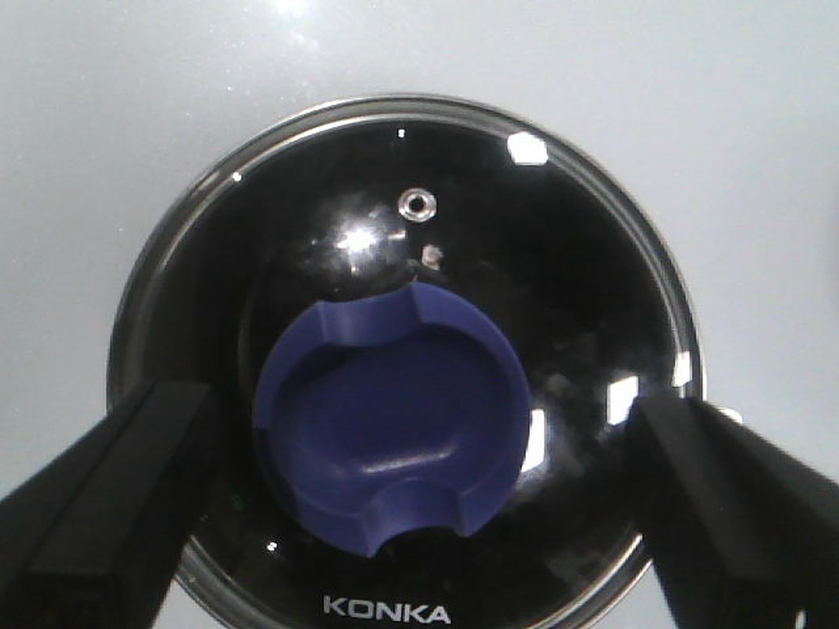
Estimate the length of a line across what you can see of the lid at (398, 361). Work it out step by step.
Real span ~ 17.0 cm
Edges: (110, 360), (700, 364)
Apparent span = sqrt((700 - 110)**2 + (364 - 360)**2) = 590 px
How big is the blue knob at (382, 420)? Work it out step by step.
Real span ~ 6.0 cm
Edges: (256, 446), (527, 392)
Apparent span = sqrt((527 - 256)**2 + (446 - 392)**2) = 276 px
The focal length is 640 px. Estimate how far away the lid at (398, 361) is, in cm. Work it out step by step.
Depth = focal length * real span / apparent span = 640 * 17.0 / 590 = 18.4 cm
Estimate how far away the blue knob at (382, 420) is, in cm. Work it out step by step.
Depth = focal length * real span / apparent span = 640 * 6.0 / 276 = 13.9 cm
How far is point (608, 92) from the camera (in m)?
0.277
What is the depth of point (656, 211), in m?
0.276
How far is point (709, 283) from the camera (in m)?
0.276
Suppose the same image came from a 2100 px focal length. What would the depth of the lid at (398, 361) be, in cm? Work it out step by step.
Depth = focal length * real span / apparent span = 2100 * 17.0 / 590 = 60.5 cm
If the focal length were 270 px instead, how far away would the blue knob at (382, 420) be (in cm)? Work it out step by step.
Depth = focal length * real span / apparent span = 270 * 6.0 / 276 = 5.9 cm
